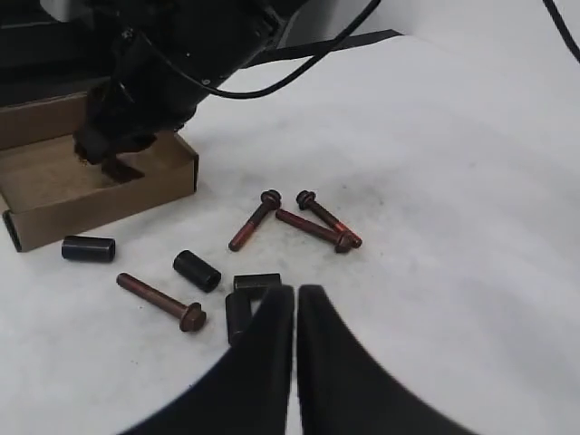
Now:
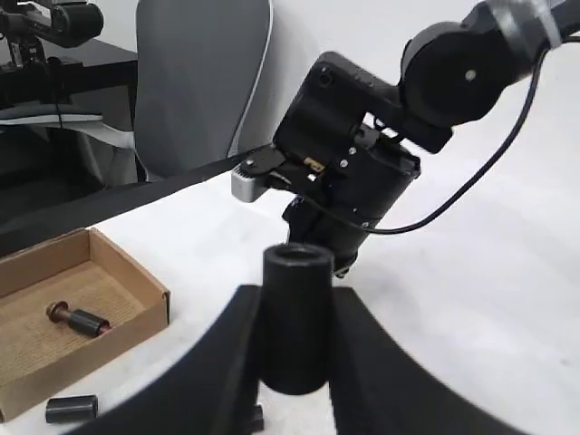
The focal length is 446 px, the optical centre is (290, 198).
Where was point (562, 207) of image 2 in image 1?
out of view
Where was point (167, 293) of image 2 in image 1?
[195, 156]
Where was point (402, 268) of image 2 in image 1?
[449, 178]
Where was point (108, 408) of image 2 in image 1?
[125, 255]
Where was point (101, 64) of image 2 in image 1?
out of view
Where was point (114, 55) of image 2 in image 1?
out of view
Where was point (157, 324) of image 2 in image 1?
[184, 189]
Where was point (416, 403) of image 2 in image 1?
on the gripper
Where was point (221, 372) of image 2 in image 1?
on the gripper
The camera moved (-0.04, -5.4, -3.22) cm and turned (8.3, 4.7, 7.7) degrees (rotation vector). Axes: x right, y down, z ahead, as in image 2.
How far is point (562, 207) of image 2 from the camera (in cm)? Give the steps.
Same point in image 1: out of view, so can't triangulate
Depth: about 68.3 cm
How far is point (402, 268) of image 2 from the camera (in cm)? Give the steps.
Same point in image 1: (449, 178)
Lens distortion: small
With the camera's turn undone = (449, 178) rotated by (-8.3, -4.7, -7.7) degrees = (409, 224)
Parallax in y = 224 - 268 = -44 px
Pixels from centre = 224 - 198 = 26 px
Depth = (focal length * move down - pixels from centre * move ahead) / parallax = (446 * (-5.4) - 26 * (-3.22)) / (-44) = (-2408.4 - (-83.72)) / (-44) = -2324.68 / (-44) = 52.8 cm
